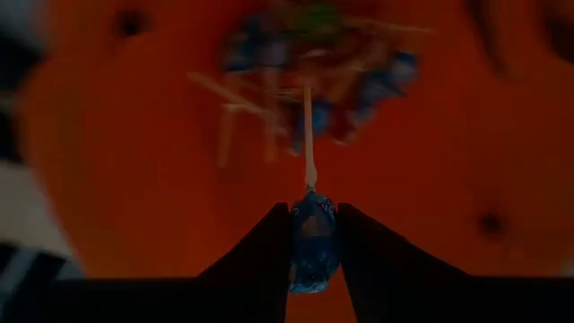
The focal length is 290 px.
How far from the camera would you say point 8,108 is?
0.176 m

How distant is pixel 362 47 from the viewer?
168 mm

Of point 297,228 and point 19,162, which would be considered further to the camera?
point 19,162

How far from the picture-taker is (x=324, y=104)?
18.4 cm

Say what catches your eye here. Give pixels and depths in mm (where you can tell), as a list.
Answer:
- blue-wrapped lollipop (313,235): 89 mm
- stick (308,135)

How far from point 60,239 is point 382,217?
0.292m

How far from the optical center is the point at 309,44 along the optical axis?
16.0 cm

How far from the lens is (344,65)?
17.2cm

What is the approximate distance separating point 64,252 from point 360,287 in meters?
0.326

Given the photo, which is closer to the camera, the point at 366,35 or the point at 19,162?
the point at 366,35

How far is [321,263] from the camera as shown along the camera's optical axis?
0.088m

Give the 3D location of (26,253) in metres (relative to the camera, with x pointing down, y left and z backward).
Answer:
(0.086, 0.256, -0.280)

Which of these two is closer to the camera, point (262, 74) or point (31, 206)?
point (262, 74)

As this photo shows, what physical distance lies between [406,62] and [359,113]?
43 millimetres

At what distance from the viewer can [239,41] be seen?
16.0cm

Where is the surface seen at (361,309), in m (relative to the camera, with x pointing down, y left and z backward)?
(0.039, -0.020, -0.078)

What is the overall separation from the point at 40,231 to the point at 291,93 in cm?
26.2

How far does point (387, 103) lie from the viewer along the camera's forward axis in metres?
0.185
